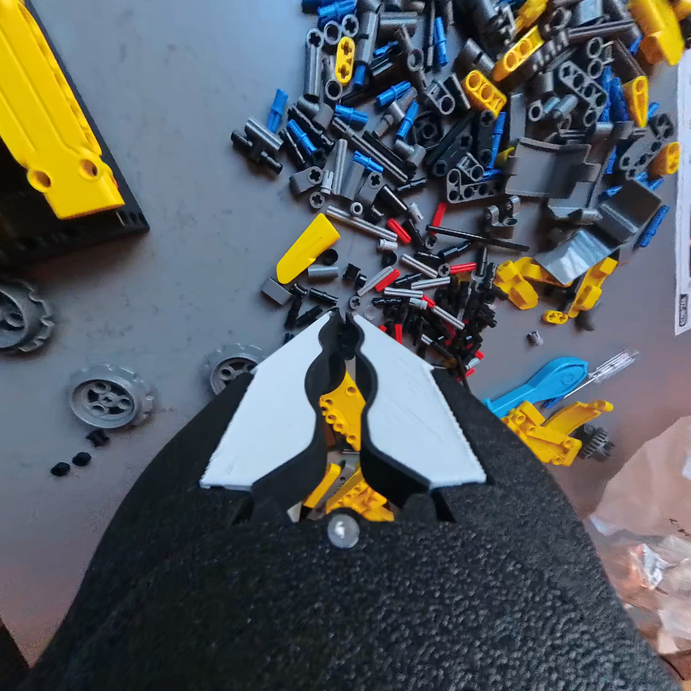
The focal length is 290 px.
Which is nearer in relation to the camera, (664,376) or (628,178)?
(628,178)

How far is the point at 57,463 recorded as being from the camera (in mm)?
174

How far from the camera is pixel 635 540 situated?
0.23m

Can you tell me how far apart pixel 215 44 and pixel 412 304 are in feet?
0.48

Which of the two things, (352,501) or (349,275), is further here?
(352,501)

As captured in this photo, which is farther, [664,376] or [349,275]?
[664,376]

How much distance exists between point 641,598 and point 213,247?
44.3 centimetres

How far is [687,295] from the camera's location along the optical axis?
201mm

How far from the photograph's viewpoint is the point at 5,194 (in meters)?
0.11

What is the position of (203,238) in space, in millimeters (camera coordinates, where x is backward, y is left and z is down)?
(-145, 71, -54)

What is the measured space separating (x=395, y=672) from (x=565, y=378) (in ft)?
0.72

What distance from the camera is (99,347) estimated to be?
0.509 ft

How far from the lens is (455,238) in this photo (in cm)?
16.3

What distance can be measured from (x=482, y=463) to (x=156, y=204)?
0.17m

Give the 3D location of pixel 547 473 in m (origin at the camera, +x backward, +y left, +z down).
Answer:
(-0.066, -0.046, 0.029)

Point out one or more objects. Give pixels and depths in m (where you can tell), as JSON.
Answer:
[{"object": "small black pin", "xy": [342, 336]}, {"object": "brown paper bag", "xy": [650, 486], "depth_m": 0.221}]

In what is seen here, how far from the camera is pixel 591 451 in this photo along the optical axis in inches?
8.41

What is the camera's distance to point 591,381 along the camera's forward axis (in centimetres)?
21.0
